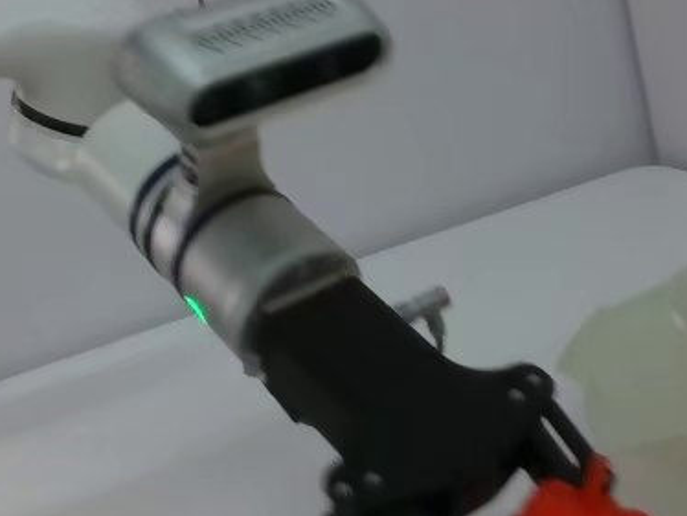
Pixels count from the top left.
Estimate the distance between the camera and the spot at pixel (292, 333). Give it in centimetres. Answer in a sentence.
Its depth is about 37cm.
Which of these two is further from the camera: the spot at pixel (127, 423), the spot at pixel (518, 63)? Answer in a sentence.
The spot at pixel (518, 63) is further away.
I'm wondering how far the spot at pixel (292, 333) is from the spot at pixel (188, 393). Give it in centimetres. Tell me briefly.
36cm or so.
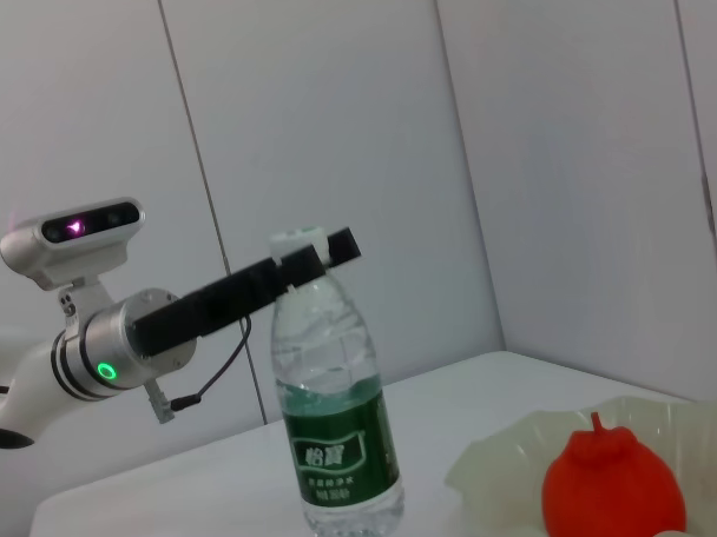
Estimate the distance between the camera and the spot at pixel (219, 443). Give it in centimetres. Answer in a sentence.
Its depth is about 84cm.
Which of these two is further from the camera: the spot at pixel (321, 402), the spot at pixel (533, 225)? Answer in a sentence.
The spot at pixel (533, 225) is further away.
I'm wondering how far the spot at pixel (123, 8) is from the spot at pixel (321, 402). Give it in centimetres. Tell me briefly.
57cm or so.
